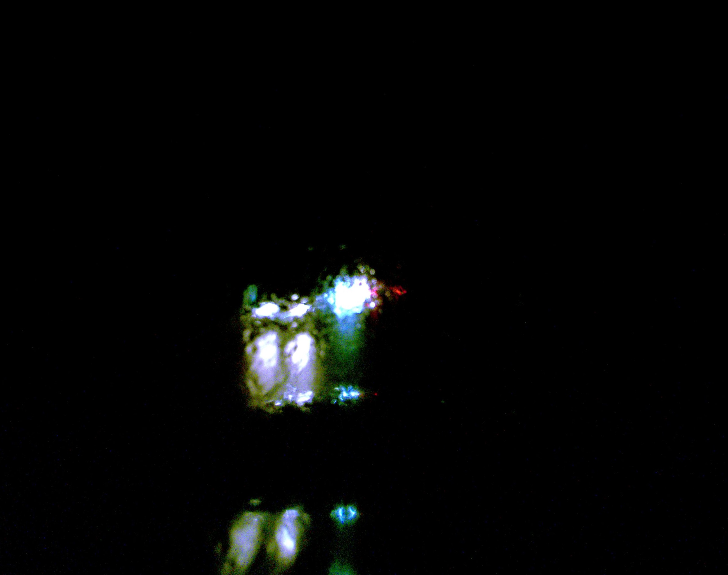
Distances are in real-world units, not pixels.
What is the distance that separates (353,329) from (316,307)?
2.95 metres

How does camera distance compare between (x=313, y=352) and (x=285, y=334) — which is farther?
(x=285, y=334)

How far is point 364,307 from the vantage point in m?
25.0

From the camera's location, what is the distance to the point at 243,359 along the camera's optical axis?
582 centimetres

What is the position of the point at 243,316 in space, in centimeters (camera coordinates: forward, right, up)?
(2313, -1068, -258)

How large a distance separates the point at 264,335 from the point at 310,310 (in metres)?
2.14

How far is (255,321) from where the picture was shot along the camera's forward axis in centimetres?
1262

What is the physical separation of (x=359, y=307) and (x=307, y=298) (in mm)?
13277

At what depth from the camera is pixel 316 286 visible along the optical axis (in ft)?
39.2

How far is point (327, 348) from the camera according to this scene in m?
6.97

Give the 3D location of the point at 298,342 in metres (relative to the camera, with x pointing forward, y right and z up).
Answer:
(11.69, -3.03, -2.41)

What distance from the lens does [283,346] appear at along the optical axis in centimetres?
1155

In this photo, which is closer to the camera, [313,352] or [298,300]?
[313,352]

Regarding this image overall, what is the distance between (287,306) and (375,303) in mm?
13964

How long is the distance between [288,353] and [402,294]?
40376 millimetres

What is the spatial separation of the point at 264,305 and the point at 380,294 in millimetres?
14795

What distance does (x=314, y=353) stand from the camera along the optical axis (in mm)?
6471

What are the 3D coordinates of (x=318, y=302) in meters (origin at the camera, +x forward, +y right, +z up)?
(12.17, -2.26, -0.72)

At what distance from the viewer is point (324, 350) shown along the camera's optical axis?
6.80 m

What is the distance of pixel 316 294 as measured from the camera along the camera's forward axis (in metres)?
12.2
